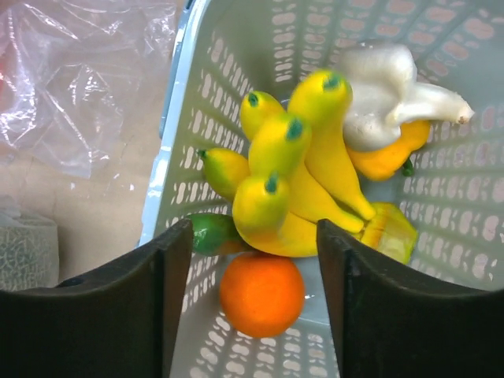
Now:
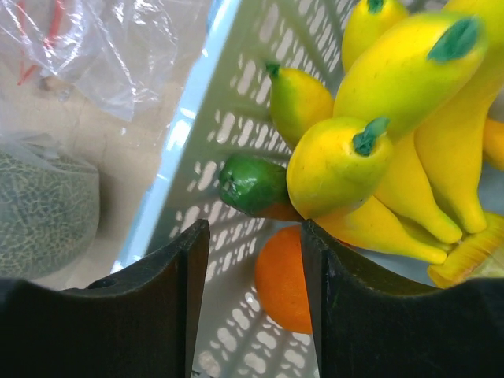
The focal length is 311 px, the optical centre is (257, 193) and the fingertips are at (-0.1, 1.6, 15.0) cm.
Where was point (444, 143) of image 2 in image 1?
[326, 168]
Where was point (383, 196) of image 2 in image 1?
[301, 213]
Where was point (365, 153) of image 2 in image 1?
[273, 193]
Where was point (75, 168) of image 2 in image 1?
[34, 222]
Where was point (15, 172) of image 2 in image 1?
out of view
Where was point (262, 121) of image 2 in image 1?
[203, 180]
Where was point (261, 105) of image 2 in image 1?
[200, 170]
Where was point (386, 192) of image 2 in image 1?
[301, 210]
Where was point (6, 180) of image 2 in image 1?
out of view
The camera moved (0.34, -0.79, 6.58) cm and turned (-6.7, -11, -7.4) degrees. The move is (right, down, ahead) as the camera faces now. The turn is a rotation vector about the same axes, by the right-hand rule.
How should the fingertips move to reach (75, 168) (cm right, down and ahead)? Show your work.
Match in image 1: (34, 222)
Lens distortion: small
Corrected for the turn = (34, 222) rotated by (6.7, 11, 7.4) degrees = (115, 162)
Parallax in x = 115 − 75 = 40 px
Pixels from centre = 115 − 257 = -142 px
Depth = (focal length × move right − pixels from centre × move ahead) / parallax = (311 × 0.34 − (-142) × 6.58) / 40 = (105.74 − (-934.36)) / 40 = 1040.1 / 40 = 26.0 cm
Right of the camera ≈ -15.4 cm
Down from the camera ≈ -2.1 cm
From the fingertips = (right, down, depth) − fingertips = (-15.4, -2.1, 26.0) − (-0.1, 1.6, 15.0) = (-15.3, -3.7, 11.0) cm
Between the fingers? no
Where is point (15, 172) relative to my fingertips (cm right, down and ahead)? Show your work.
Match in image 1: out of view, so can't triangulate
Depth by eye ≈ 22.0 cm
Right of the camera ≈ -17.4 cm
Down from the camera ≈ -1.5 cm
From the fingertips = (right, down, depth) − fingertips = (-17.4, -1.5, 22.0) − (-0.1, 1.6, 15.0) = (-17.3, -3.1, 7.0) cm
Between the fingers? no
